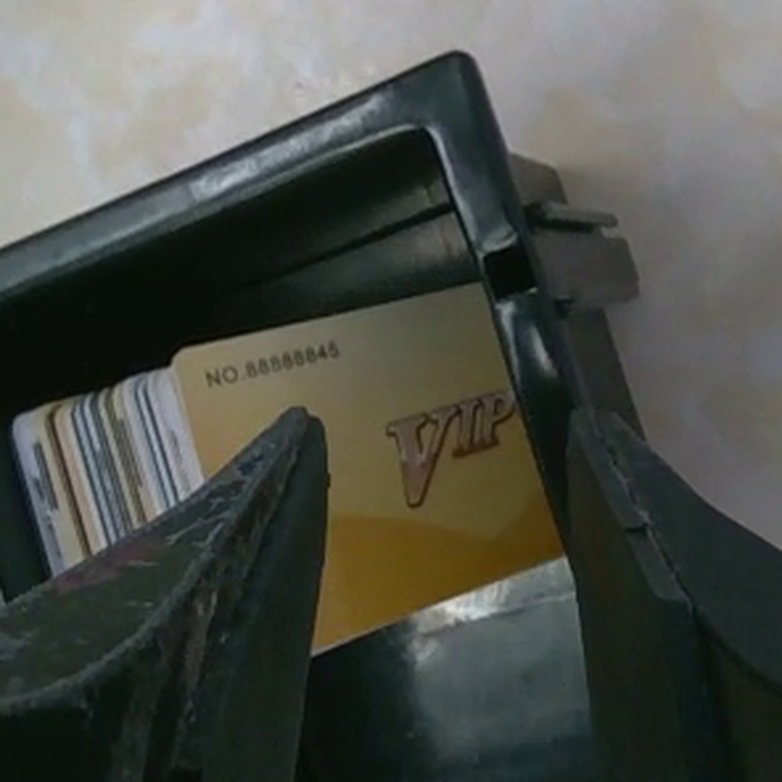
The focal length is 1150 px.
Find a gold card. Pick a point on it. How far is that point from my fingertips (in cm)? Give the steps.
Where the fingertips would meet: at (451, 430), depth ≈ 14.9 cm
Gold card: at (437, 513), depth ≈ 20.3 cm
Forward = object depth - fingertip depth = 20.3 - 14.9 = 5.4 cm
Right of the fingertips ≈ -0.4 cm
Down from the fingertips ≈ 2.3 cm
Straight-line distance = √(forward² + right² + down²) = √(5.4² + (-0.4)² + 2.3²) = 5.9 cm
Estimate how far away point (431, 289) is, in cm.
20.9
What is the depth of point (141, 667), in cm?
6.9
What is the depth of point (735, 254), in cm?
23.7
